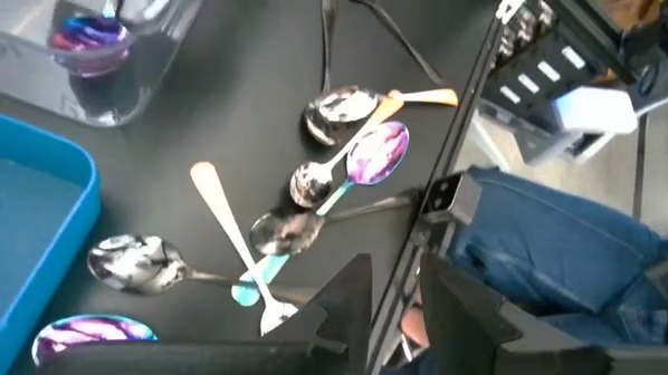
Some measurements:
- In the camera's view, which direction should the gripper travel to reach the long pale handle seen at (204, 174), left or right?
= left
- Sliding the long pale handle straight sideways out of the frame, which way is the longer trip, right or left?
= right
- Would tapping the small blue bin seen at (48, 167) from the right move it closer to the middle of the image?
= no
